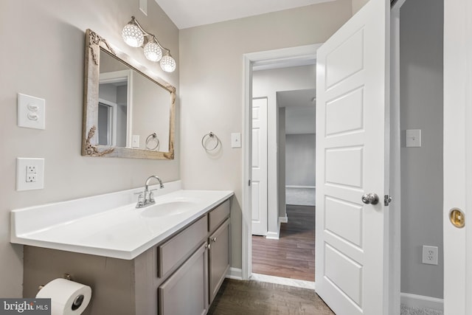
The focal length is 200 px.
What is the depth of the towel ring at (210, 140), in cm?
195.1
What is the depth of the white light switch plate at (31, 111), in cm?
86.3
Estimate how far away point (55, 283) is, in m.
0.765
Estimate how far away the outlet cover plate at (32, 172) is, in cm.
85.6
